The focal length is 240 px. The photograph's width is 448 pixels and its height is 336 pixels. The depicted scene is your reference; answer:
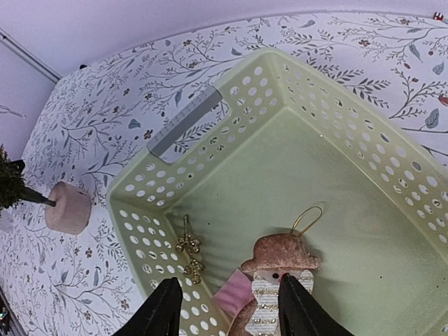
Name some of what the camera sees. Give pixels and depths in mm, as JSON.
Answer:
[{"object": "small gold ornament", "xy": [188, 246], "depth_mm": 231}, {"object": "snowman ornament", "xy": [281, 263], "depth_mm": 181}]

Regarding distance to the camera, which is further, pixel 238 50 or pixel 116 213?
pixel 238 50

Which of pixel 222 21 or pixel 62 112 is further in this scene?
pixel 62 112

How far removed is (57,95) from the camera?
61.2 cm

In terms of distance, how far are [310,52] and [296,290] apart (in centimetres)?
29.1

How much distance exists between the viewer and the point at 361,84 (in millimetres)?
231

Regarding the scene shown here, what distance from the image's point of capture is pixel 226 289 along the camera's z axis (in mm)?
205

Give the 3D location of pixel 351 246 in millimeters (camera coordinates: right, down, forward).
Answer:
(109, 68, 178)

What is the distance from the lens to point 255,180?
0.782 ft

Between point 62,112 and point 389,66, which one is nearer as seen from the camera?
point 389,66

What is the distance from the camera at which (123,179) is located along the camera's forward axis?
0.204m

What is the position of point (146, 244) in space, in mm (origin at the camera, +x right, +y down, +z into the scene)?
(-70, 69, 197)

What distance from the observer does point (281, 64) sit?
0.643 ft

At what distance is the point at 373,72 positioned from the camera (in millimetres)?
230

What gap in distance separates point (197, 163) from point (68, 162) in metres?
0.339

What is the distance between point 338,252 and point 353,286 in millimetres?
34

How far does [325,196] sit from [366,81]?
0.485 feet

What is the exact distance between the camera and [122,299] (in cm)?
24.9
